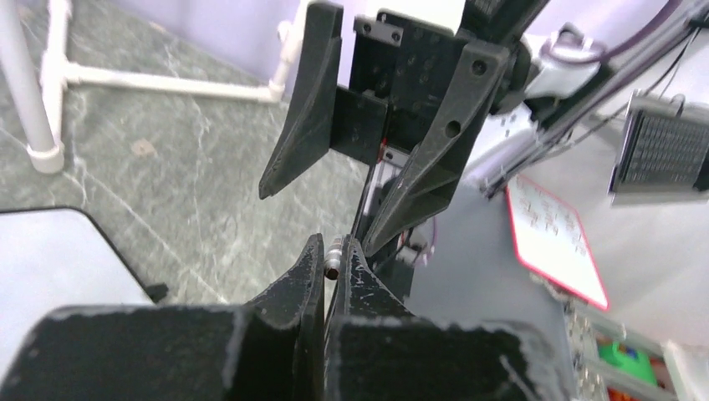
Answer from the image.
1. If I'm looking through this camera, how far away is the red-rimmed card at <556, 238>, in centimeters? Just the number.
91.3
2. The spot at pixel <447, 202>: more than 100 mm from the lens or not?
Yes
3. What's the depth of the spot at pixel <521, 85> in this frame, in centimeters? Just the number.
32.4
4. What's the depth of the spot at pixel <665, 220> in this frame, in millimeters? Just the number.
1158
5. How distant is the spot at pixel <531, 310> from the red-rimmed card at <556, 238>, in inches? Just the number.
10.1
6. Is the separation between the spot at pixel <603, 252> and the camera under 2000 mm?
Yes
